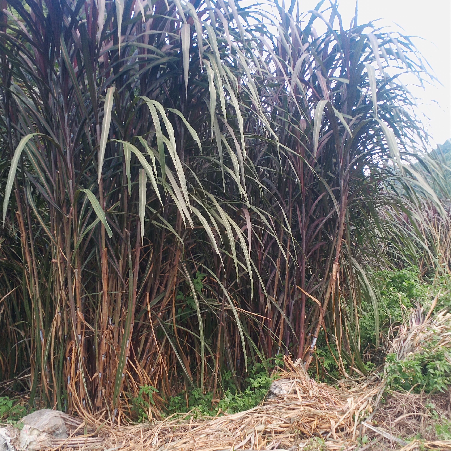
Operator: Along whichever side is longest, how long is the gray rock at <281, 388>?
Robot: 0.25 m
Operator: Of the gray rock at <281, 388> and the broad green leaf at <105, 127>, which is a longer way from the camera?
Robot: the gray rock
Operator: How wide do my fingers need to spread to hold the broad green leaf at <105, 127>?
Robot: 0.05 m
